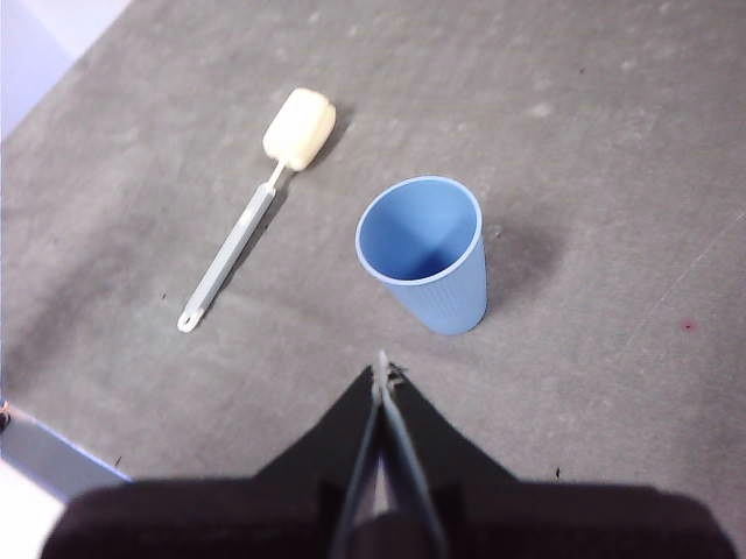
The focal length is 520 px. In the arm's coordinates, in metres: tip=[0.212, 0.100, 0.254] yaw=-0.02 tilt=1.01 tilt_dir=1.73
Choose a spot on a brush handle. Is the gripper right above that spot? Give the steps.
Brush handle: at (226, 256)
Going straight down, the gripper lands at: (484, 542)
Offset right in the image ≈ -0.222 m
Offset up in the image ≈ 0.255 m
Image right, in the arm's axes = (cos(yaw), sin(yaw)) = (cos(-0.02), sin(-0.02)) = (1.000, -0.020)
Image up, in the arm's axes = (-sin(yaw), cos(yaw)) = (0.020, 1.000)
Move = offset right × image right + offset up × image up = -0.222 × (1.000, -0.020) + 0.255 × (0.020, 1.000) = (-0.217, 0.259) m
Goal = tip + move = (0.212, 0.100) + (-0.217, 0.259) = (-0.005, 0.359) m
Distance to move = √((-0.217)² + 0.259²) = 0.338 m
Lined up (within 0.02 m)? 0.338 ≥ 0.02, so no
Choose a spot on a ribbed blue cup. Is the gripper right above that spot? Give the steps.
Ribbed blue cup: at (417, 238)
Going straight down, the gripper lands at: (484, 542)
Offset right in the image ≈ -0.023 m
Offset up in the image ≈ 0.200 m
Image right, in the arm's axes = (cos(yaw), sin(yaw)) = (cos(-0.02), sin(-0.02)) = (1.000, -0.020)
Image up, in the arm's axes = (-sin(yaw), cos(yaw)) = (0.020, 1.000)
Move = offset right × image right + offset up × image up = -0.023 × (1.000, -0.020) + 0.200 × (0.020, 1.000) = (-0.019, 0.200) m
Goal = tip + move = (0.212, 0.100) + (-0.019, 0.200) = (0.193, 0.300) m
Distance to move = √((-0.019)² + 0.200²) = 0.201 m
Lined up (within 0.02 m)? 0.201 ≥ 0.02, so no
